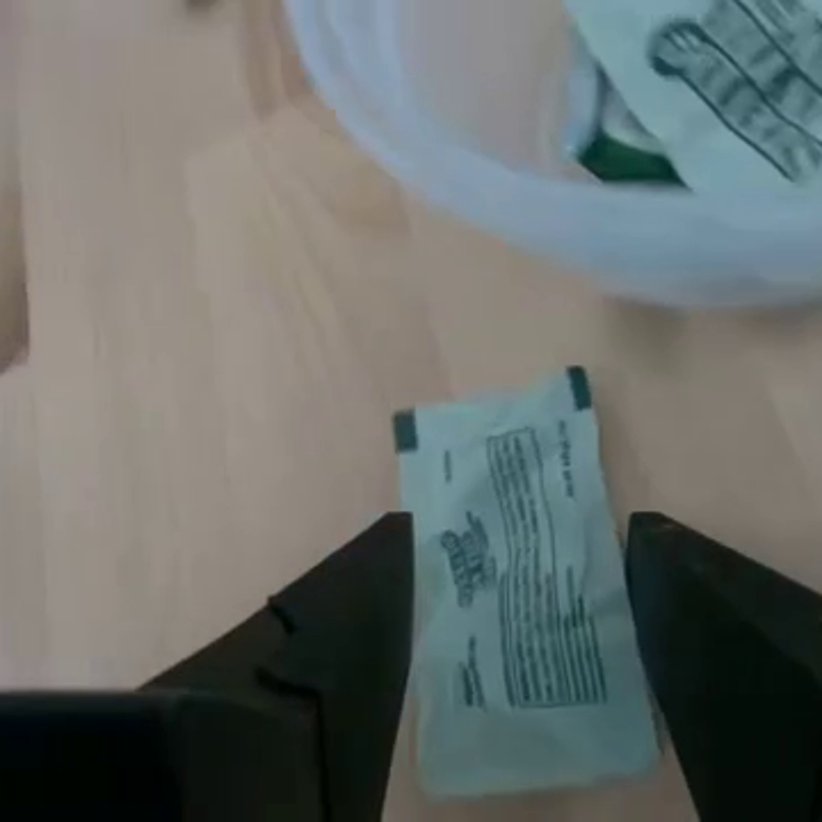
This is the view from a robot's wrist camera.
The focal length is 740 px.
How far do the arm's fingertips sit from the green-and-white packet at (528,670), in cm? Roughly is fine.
~2 cm
